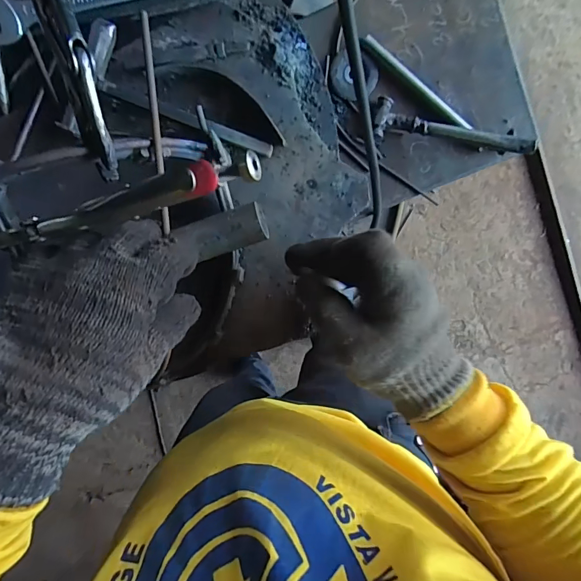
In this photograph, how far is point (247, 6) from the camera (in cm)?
36.4

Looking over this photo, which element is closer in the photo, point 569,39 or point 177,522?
point 177,522

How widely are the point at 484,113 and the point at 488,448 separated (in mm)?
555

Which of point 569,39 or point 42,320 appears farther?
point 569,39

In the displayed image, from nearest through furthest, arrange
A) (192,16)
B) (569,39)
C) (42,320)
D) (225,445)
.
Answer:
1. (42,320)
2. (225,445)
3. (192,16)
4. (569,39)

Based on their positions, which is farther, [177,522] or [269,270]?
[269,270]

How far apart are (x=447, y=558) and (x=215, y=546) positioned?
5.35 inches

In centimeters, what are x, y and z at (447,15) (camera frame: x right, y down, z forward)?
(23.5, -41.1, 60.7)

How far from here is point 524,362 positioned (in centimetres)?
121.9

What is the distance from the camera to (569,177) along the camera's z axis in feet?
3.719

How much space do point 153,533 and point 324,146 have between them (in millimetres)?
317

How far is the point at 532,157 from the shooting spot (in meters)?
1.110

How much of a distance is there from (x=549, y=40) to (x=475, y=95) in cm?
68.2

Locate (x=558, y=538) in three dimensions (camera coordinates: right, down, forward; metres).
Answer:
(0.171, 0.158, 0.258)

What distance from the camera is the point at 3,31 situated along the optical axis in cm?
34.4

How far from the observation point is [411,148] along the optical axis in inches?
25.52

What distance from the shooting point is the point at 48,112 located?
1.195 feet

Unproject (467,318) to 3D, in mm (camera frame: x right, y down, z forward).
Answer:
(529, 83, 1214)

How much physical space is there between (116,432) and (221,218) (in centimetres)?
123.2

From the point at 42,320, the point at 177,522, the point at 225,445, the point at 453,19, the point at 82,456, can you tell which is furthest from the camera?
the point at 82,456

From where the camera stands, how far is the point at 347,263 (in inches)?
10.58

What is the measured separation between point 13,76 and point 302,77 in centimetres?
26.7

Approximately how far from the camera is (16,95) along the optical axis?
37.6 cm
